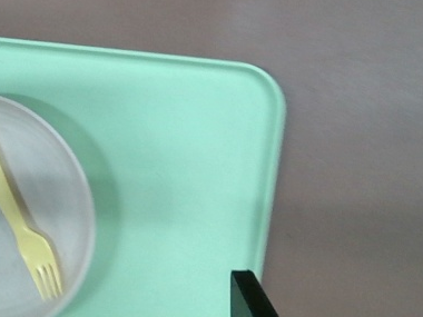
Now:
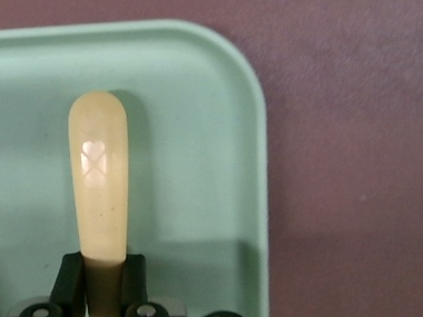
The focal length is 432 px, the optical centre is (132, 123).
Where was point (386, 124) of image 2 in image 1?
[339, 127]
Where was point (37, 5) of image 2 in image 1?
[178, 45]
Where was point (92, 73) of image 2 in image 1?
[202, 83]
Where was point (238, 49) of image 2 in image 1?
[275, 82]
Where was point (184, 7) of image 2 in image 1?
[251, 58]
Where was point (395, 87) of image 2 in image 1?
[346, 110]
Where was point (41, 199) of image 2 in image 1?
[165, 142]
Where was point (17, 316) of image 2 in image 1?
on the gripper
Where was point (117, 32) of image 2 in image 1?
[218, 65]
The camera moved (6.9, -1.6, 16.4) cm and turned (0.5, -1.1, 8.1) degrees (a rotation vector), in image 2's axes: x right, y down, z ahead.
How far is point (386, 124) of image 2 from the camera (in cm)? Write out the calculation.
Match in image 1: (339, 127)
Lens distortion: small
Without the rotation = (339, 127) rotated by (-0.5, 1.1, -8.1) degrees = (348, 101)
Parallax in x = 348 - 386 = -38 px
Pixels from centre = 348 - 132 = 216 px
Depth = (focal length · move right - pixels from centre · move ahead) / parallax = (432 · 6.9 - 216 · 16.4) / (-38) = (2980.8 - 3542.4) / (-38) = -561.6 / (-38) = 14.8 cm
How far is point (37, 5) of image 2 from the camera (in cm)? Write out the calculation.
Match in image 1: (178, 45)
Lens distortion: small
Without the rotation = (178, 45) rotated by (-0.5, 1.1, -8.1) degrees = (175, 42)
Parallax in x = 175 - 37 = 138 px
Pixels from centre = 175 - 132 = 43 px
Depth = (focal length · move right - pixels from centre · move ahead) / parallax = (432 · 6.9 - 43 · 16.4) / 138 = (2980.8 - 705.2) / 138 = 2275.6 / 138 = 16.5 cm
